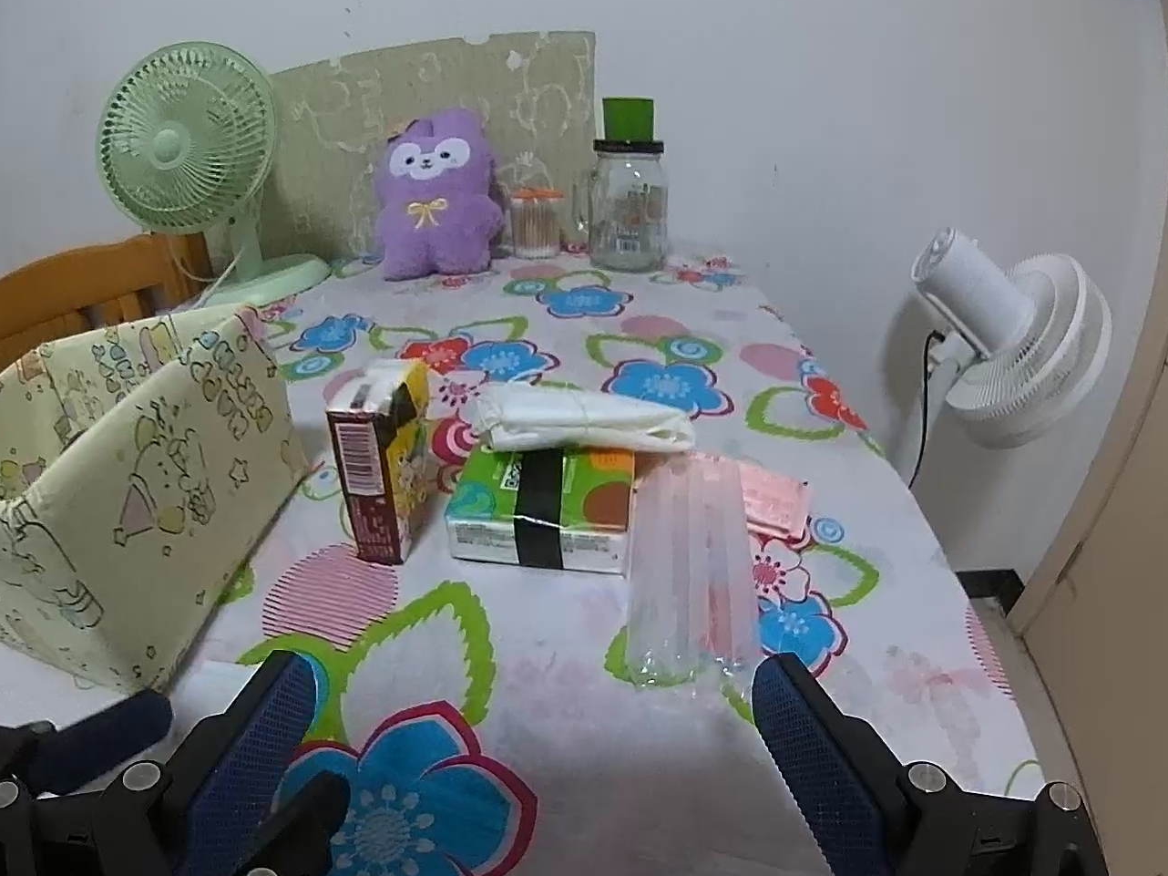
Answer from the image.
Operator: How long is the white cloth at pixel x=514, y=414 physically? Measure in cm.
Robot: 9.0 cm
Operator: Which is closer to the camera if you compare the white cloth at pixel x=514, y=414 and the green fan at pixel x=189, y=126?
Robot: the white cloth
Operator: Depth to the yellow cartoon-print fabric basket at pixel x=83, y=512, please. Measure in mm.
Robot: 132 mm
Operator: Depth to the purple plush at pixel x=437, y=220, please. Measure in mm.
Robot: 521 mm
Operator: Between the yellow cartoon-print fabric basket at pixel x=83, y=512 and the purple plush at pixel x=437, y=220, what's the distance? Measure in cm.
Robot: 48.8 cm
